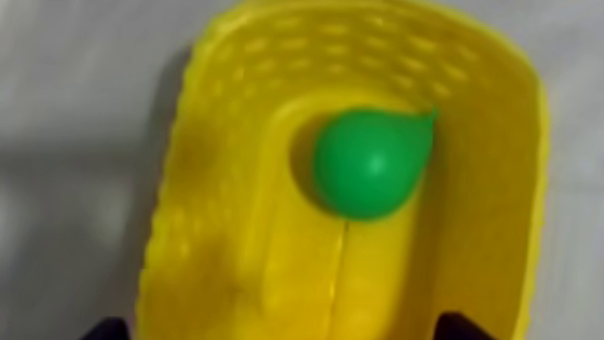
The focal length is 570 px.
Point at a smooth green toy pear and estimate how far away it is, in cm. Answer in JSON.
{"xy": [375, 144], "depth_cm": 34.3}
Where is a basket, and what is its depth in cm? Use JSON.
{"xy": [296, 296], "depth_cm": 37.8}
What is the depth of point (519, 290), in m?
0.260
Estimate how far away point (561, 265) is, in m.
0.368
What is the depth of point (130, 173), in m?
0.404
